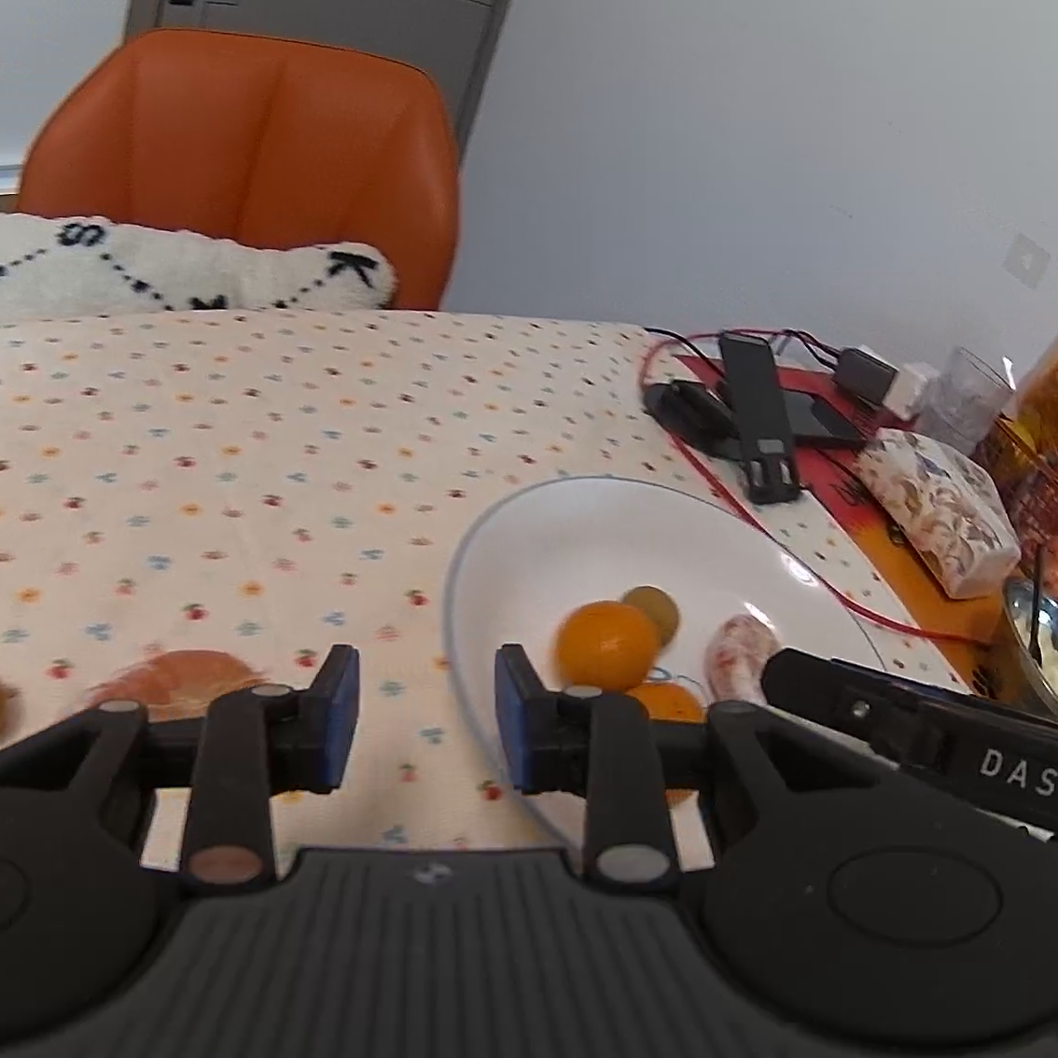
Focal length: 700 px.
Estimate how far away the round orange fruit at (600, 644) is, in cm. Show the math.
Physical span ≈ 3.8 cm
Edge pixels: (556, 638), (658, 652)
Span in the image = sqrt((658 - 556)^2 + (652 - 638)^2) = 103 px
Distance from the camera = focal length * physical span / span in the image = 700 * 3.8 / 103 = 25.8 cm
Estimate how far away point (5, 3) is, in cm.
95.3
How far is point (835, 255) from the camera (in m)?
0.850
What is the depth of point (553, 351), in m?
0.500
